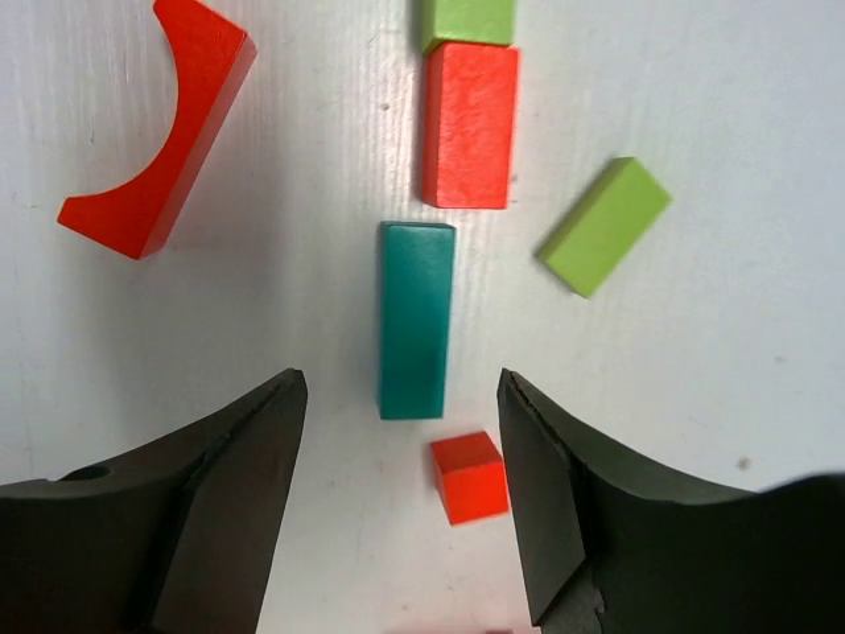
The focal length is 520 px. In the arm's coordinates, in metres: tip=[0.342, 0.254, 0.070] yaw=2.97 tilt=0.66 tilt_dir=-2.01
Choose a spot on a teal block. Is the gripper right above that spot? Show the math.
Teal block: at (417, 251)
Spot straight below the gripper: (381, 338)
Error right in the picture: about 0.014 m
Error up in the picture: about 0.033 m
Picture right, in the arm's axes = (cos(yaw), sin(yaw)) = (cos(2.97), sin(2.97)) = (-0.985, 0.171)
Picture up, in the arm's axes = (-sin(yaw), cos(yaw)) = (-0.171, -0.985)
Move = error right * picture right + error up * picture up = 0.014 * (-0.985, 0.171) + 0.033 * (-0.171, -0.985) = (-0.019, -0.030) m
Target = tip + move = (0.342, 0.254) + (-0.019, -0.030) = (0.323, 0.224) m
Length of the move = sqrt((-0.019)^2 + (-0.030)^2) = 0.036 m
Lined up (within 0.02 m)? 0.036 >= 0.02, so no
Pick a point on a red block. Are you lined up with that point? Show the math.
Red block: at (470, 95)
Spot straight below the gripper: (381, 338)
Error right in the picture: about 0.027 m
Error up in the picture: about 0.083 m
Picture right, in the arm's axes = (cos(yaw), sin(yaw)) = (cos(2.97), sin(2.97)) = (-0.985, 0.171)
Picture up, in the arm's axes = (-sin(yaw), cos(yaw)) = (-0.171, -0.985)
Move = error right * picture right + error up * picture up = 0.027 * (-0.985, 0.171) + 0.083 * (-0.171, -0.985) = (-0.041, -0.077) m
Target = tip + move = (0.342, 0.254) + (-0.041, -0.077) = (0.301, 0.177) m
Length of the move = sqrt((-0.041)^2 + (-0.077)^2) = 0.087 m
Lined up (within 0.02 m)? 0.087 >= 0.02, so no
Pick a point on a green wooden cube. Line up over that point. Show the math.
Green wooden cube: at (626, 198)
Spot straight below the gripper: (381, 338)
Error right in the picture: about 0.092 m
Error up in the picture: about 0.051 m
Picture right, in the arm's axes = (cos(yaw), sin(yaw)) = (cos(2.97), sin(2.97)) = (-0.985, 0.171)
Picture up, in the arm's axes = (-sin(yaw), cos(yaw)) = (-0.171, -0.985)
Move = error right * picture right + error up * picture up = 0.092 * (-0.985, 0.171) + 0.051 * (-0.171, -0.985) = (-0.099, -0.035) m
Target = tip + move = (0.342, 0.254) + (-0.099, -0.035) = (0.243, 0.219) m
Length of the move = sqrt((-0.099)^2 + (-0.035)^2) = 0.105 m
Lined up already (within 0.02 m)? 0.105 >= 0.02, so no
